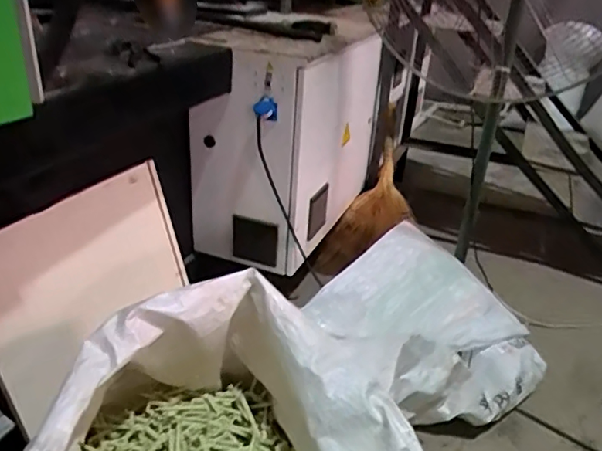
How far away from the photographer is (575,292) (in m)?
1.866

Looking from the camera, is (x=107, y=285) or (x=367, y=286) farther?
(x=367, y=286)

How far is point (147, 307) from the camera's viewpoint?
0.861 m

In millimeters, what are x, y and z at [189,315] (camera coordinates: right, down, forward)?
(-186, 150, 895)

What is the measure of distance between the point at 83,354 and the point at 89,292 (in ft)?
1.164

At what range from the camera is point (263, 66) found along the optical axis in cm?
129.6

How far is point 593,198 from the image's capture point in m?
2.126

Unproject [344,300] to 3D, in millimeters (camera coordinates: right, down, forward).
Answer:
(131, 226, 1625)

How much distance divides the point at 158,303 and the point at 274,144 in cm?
68.4

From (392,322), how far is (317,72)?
73.5 centimetres

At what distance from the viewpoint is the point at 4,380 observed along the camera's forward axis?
3.325 feet

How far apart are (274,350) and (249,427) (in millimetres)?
163

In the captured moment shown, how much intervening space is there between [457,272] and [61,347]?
42.76 inches

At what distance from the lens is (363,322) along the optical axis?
1595mm

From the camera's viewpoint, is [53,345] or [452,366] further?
[452,366]

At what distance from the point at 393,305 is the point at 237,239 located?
1.653ft

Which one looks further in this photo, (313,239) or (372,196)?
(372,196)

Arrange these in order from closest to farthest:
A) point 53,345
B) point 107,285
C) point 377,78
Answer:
point 53,345
point 107,285
point 377,78

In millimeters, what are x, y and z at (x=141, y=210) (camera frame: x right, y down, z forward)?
(-390, -37, 1312)

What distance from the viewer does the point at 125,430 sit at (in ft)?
3.194

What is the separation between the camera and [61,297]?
1.085 meters

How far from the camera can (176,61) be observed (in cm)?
114.5

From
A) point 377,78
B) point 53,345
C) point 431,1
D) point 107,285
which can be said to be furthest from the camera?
point 431,1
